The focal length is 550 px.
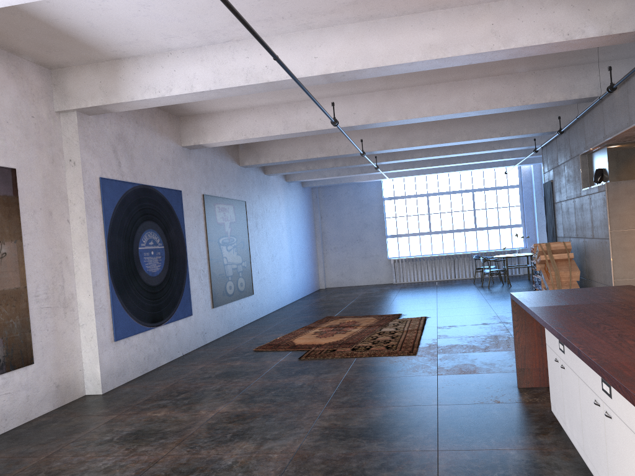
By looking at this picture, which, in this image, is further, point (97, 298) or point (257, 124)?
point (257, 124)

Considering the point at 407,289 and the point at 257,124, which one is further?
the point at 407,289

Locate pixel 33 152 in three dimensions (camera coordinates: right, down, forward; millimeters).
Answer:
(-3474, -1105, 6198)

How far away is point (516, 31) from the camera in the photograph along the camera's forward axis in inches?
223

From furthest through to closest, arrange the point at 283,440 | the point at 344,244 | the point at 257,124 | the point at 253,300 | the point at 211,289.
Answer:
the point at 344,244, the point at 253,300, the point at 211,289, the point at 257,124, the point at 283,440

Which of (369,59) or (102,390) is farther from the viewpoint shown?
(102,390)

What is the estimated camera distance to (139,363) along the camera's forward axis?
299 inches

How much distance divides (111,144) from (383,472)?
18.7ft

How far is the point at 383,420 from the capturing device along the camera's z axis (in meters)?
4.90

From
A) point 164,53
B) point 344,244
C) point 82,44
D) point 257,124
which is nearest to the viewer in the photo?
point 82,44

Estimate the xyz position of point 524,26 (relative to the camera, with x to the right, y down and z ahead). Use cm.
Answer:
(189, -230, 565)

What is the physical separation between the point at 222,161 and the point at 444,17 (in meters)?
6.48

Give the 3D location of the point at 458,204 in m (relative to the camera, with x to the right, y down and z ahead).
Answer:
(4.01, -1.56, 18.73)

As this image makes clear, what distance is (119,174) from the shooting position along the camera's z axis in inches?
295

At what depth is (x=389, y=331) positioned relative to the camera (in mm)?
9292

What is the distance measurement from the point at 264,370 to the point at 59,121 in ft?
13.2

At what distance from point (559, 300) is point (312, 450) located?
2415 mm

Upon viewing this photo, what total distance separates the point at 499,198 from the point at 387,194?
148 inches

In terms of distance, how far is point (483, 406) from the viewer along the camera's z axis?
199 inches

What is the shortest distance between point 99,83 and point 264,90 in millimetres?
1961

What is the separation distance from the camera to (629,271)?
7.82 meters

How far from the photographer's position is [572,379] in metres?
3.63

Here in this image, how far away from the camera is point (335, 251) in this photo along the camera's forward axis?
19.4 meters
